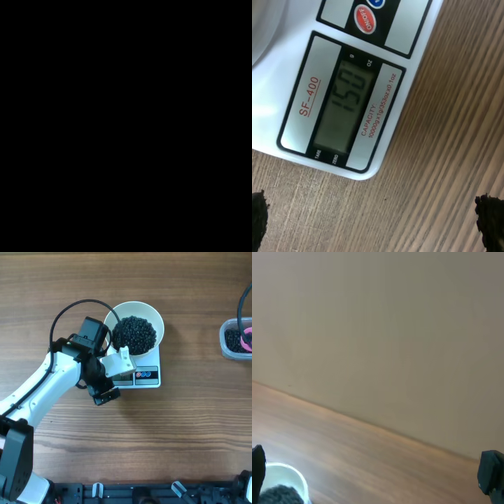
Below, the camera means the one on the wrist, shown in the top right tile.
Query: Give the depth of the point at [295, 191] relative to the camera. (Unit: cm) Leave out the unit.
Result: 15.5
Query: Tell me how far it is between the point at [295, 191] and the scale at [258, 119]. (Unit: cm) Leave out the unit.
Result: 5.8
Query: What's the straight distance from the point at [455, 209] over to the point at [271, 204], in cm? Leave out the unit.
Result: 12.9
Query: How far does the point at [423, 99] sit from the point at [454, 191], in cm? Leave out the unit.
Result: 6.9
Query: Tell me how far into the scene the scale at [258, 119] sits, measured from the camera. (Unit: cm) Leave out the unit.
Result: 12.5
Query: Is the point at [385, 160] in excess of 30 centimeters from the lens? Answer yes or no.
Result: No
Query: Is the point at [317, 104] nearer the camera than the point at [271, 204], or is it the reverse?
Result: point at [317, 104]
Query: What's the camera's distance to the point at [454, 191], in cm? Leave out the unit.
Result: 16.0
